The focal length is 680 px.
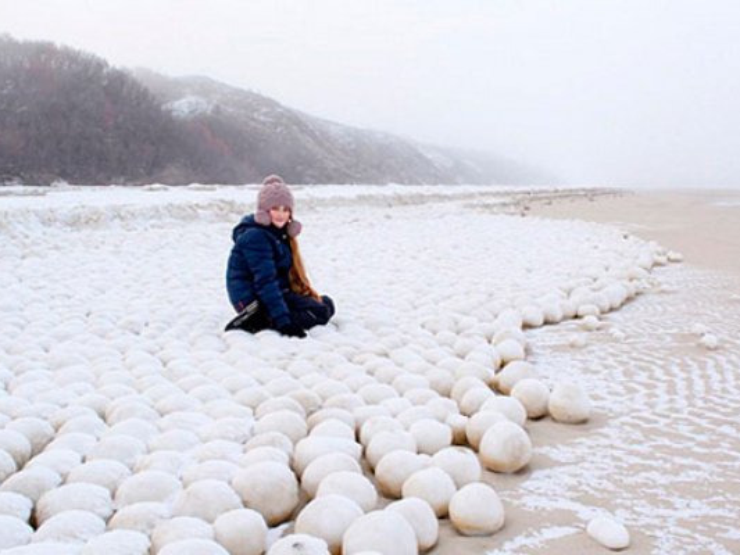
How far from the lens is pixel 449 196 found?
19863mm

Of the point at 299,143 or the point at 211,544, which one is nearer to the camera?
the point at 211,544

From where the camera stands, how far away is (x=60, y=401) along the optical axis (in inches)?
111

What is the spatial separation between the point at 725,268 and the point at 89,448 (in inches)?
255

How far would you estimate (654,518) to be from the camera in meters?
2.04

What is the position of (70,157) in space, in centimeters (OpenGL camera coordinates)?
(-1066, 427, -2429)

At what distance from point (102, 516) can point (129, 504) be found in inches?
3.3

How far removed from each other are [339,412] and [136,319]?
2.02 m

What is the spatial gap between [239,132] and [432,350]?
3342 centimetres

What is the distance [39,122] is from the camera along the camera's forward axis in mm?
25044

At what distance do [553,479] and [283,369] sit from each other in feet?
4.92

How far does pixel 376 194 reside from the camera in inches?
666

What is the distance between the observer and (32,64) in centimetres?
2857

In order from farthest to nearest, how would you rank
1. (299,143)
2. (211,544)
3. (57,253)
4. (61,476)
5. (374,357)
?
(299,143) > (57,253) > (374,357) > (61,476) > (211,544)

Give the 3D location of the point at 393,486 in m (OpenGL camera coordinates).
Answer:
(0.08, -0.68, -2.22)

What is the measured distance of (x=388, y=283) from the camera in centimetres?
577

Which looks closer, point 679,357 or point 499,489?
point 499,489

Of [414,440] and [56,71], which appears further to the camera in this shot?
[56,71]

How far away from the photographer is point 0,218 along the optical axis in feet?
25.6

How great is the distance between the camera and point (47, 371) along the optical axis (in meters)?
3.21

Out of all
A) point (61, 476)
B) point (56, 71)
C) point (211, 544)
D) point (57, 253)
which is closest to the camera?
point (211, 544)

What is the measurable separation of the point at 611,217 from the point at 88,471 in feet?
44.0

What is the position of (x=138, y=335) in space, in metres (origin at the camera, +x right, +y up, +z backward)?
(-1.35, -0.34, -3.97)
